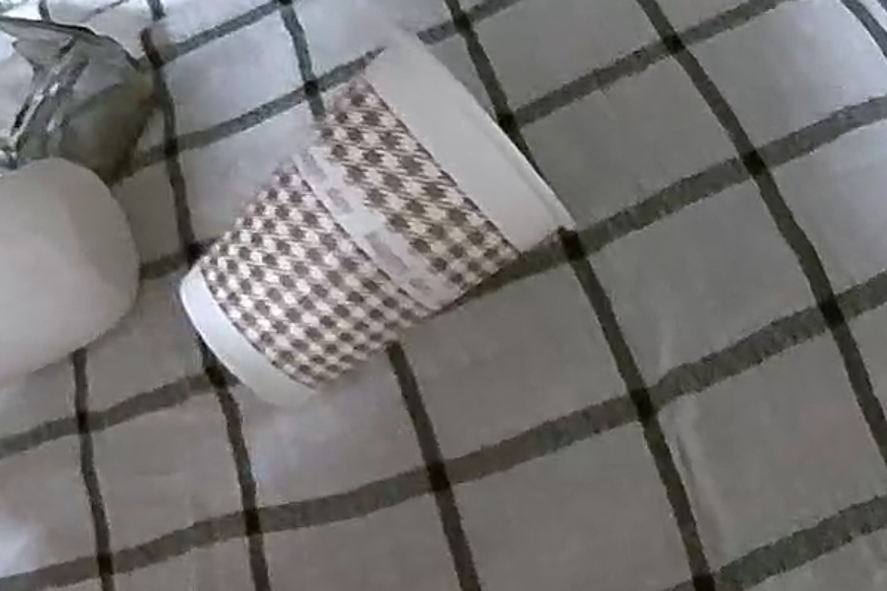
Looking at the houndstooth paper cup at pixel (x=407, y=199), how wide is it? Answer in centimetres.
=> 5.5
